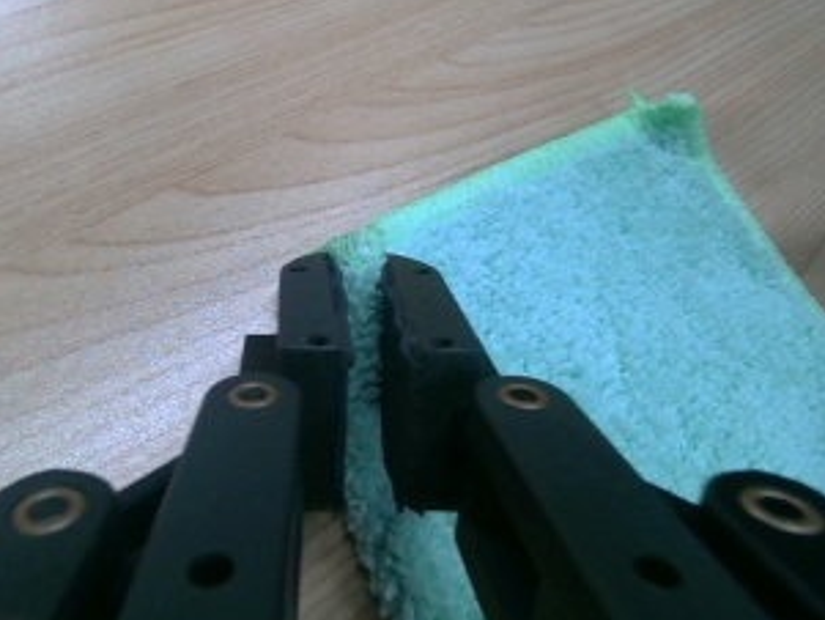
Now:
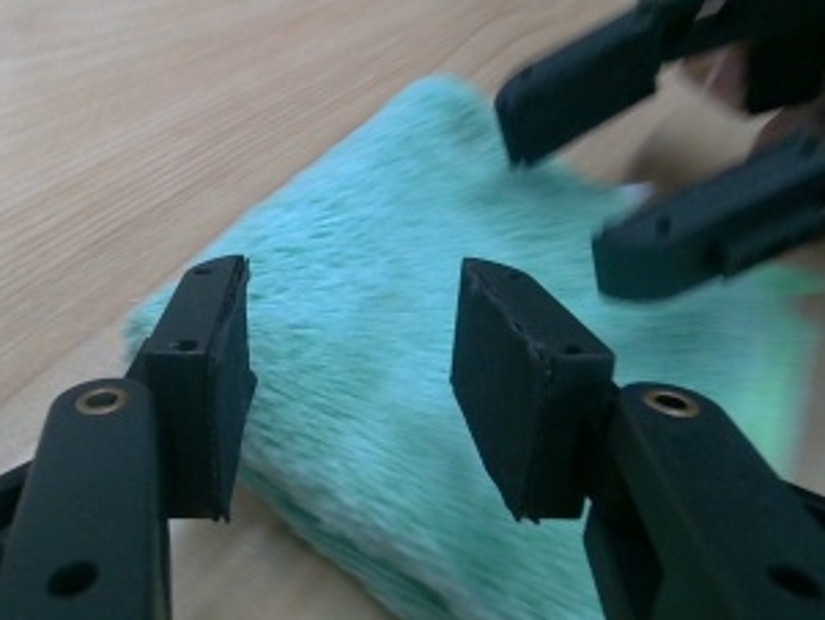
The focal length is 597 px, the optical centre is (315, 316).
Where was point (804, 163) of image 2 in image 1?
moved
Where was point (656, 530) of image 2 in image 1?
on the gripper
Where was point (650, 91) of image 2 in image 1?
moved
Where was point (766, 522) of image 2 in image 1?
on the gripper
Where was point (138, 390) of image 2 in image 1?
on the gripper
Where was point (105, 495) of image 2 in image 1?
on the gripper
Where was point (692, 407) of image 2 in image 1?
on the gripper
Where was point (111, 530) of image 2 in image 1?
on the gripper
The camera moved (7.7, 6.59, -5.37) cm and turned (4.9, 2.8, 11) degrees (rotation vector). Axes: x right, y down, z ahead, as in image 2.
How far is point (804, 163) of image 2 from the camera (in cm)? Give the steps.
Same point in image 1: it moved, so can't triangulate
Depth ~ 10.7 cm
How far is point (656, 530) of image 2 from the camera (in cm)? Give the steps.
Same point in image 1: it moves with the camera, so can't triangulate
Depth ~ 5.8 cm
